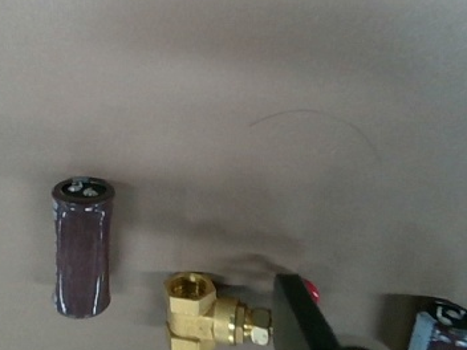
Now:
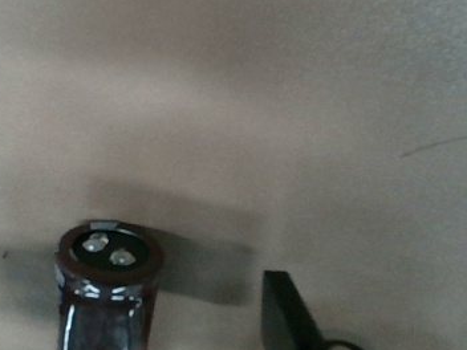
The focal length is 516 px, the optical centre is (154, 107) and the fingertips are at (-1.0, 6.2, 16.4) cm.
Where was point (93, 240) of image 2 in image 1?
[74, 186]
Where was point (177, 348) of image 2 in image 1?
[131, 256]
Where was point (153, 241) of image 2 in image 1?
[108, 185]
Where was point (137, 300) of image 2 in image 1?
[101, 213]
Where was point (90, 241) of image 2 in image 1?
[72, 187]
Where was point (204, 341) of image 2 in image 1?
[148, 251]
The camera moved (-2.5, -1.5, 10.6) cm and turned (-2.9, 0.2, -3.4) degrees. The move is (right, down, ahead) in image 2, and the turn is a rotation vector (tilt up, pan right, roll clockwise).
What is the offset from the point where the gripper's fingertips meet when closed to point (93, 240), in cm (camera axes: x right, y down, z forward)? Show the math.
In image 1: (74, 186)
Lens distortion: small
With the camera's turn undone = (74, 186) rotated by (2.9, -0.2, 3.4) degrees = (69, 155)
Shift in y = 155 - 240 = -85 px
Pixels from centre = 155 - 107 = 48 px
Depth = (focal length * move down - pixels from centre * move ahead) / shift = (516 * (-1.5) - 48 * 10.6) / (-85) = (-774 - 508.8) / (-85) = -1282.8 / (-85) = 15.1 cm
Right of the camera = (x - centre x) * depth / focal length = (93 - 154) * 15.1 / 516 = -1.8 cm
Down from the camera = (y - centre y) * depth / focal length = (240 - 107) * 15.1 / 516 = 3.9 cm
From the fingertips = (right, down, depth) - fingertips = (-1.8, 3.9, 15.1) - (-1.0, 6.2, 16.4) = (-0.8, -2.3, -1.3) cm
Between the fingers? no
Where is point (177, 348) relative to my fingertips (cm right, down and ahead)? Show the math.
In image 1: (131, 256)
Lens distortion: small
With the camera's turn undone = (131, 256) rotated by (2.9, -0.2, 3.4) degrees = (122, 226)
Shift in y = 226 - 348 = -122 px
Pixels from centre = 226 - 107 = 119 px
Depth = (focal length * move down - pixels from centre * move ahead) / shift = (516 * (-1.5) - 119 * 10.6) / (-122) = (-774 - 1261.4) / (-122) = -2035.4 / (-122) = 16.7 cm
Right of the camera = (x - centre x) * depth / focal length = (177 - 154) * 16.7 / 516 = 0.7 cm
Down from the camera = (y - centre y) * depth / focal length = (348 - 107) * 16.7 / 516 = 7.8 cm
From the fingertips = (right, down, depth) - fingertips = (0.7, 7.8, 16.7) - (-1.0, 6.2, 16.4) = (1.7, 1.6, 0.3) cm
Between the fingers? maybe
